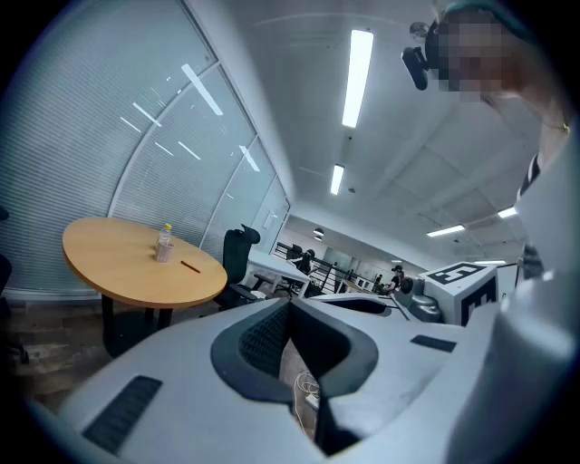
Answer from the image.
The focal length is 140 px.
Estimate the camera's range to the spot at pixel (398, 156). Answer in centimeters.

221.5 cm

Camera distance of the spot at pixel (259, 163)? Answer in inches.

83.0 in

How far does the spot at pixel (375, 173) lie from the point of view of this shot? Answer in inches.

118.0 in

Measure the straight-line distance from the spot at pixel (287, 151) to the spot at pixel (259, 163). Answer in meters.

1.014 m

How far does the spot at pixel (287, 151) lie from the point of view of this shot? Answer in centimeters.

275.6 cm

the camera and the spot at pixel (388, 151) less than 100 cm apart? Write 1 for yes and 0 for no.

0

